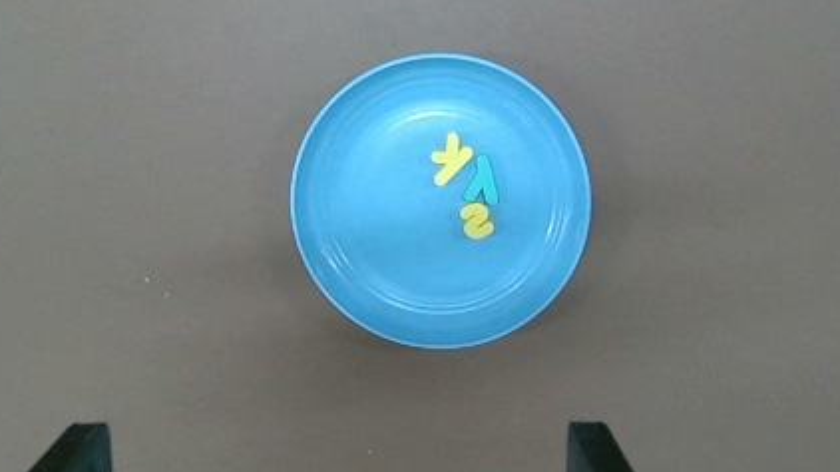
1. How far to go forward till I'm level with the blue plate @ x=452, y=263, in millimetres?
362 millimetres
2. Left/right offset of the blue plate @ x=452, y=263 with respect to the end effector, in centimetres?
5.2 centimetres right
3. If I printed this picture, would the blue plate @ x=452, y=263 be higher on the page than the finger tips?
yes
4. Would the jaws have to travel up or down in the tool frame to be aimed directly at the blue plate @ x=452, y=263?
down
